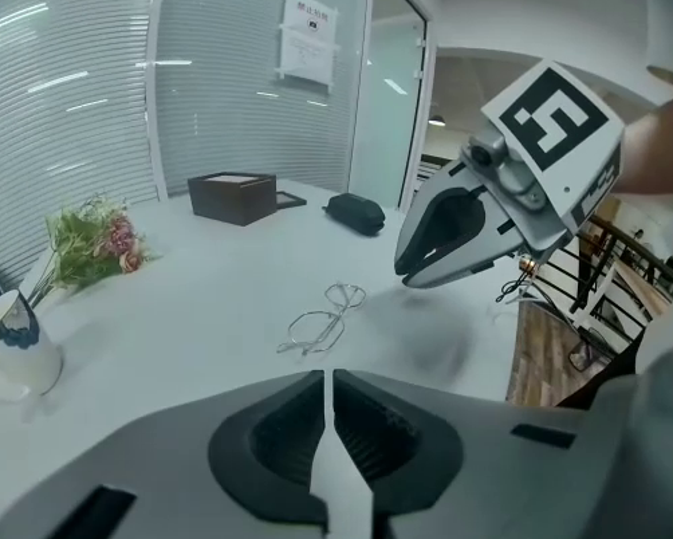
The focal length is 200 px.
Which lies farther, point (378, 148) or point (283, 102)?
point (378, 148)

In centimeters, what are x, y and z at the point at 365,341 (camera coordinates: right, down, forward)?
(3.0, 7.5, 20.3)

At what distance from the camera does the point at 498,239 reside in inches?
4.98

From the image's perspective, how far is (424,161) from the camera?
82.86 inches

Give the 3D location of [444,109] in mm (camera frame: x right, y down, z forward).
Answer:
(1934, -2852, 2835)

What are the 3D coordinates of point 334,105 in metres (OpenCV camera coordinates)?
(-0.004, -0.937, 0.974)

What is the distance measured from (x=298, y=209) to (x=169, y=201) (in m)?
0.501

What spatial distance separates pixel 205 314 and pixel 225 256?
134mm

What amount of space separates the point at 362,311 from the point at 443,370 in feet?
0.362

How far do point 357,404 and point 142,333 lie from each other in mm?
240

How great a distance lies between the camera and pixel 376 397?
0.071 m

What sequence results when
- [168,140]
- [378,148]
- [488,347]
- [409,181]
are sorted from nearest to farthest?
[488,347] → [168,140] → [378,148] → [409,181]

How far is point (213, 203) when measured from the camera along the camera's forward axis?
1.380 ft

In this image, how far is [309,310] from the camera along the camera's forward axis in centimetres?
23.3

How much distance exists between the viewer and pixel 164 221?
0.425m

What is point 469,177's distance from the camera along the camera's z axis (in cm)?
14.3

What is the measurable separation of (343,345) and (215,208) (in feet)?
1.428

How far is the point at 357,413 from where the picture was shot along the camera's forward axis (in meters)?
0.077

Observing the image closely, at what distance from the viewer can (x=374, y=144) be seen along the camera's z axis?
4.702 feet

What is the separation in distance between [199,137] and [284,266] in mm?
741

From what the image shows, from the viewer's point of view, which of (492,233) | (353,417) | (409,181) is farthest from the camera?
(409,181)

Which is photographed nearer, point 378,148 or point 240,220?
point 240,220

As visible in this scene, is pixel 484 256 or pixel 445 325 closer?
pixel 484 256
